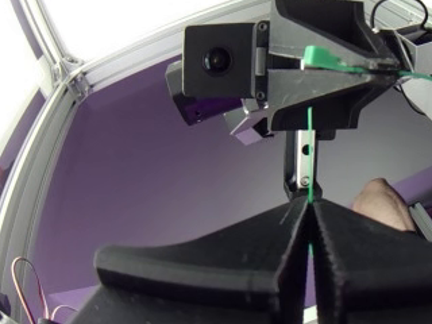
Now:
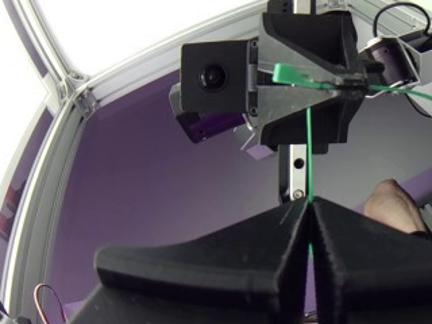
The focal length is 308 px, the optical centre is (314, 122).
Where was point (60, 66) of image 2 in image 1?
[55, 49]
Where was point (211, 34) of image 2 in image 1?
[210, 21]
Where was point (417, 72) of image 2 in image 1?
[413, 65]
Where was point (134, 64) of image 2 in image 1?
[129, 50]
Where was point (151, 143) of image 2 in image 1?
[143, 136]
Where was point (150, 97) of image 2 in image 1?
[144, 85]
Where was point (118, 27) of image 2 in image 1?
[115, 12]
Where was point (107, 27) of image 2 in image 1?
[104, 12]
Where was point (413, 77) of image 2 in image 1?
[409, 70]
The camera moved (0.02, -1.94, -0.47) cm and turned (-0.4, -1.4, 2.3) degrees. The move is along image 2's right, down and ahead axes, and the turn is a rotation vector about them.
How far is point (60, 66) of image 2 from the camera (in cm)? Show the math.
Same point in image 1: (55, 49)
Lens distortion: too large to triangulate
Estimated depth ≈ 54.6 cm
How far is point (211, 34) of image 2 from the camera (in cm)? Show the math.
Same point in image 1: (210, 21)
Lens distortion: too large to triangulate
Estimated depth ≈ 65.7 cm
